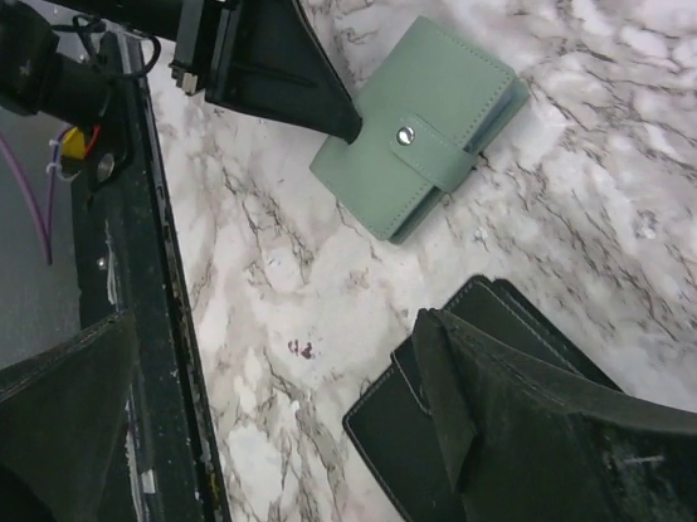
Question: If the gripper must move toward the black snap wallet @ [388, 424], should it shift right or left in this view?
Answer: Right

Question: With the picture turned half a revolution, where would the gripper lie relative to the black snap wallet @ [388, 424], right or left?
Answer: Right

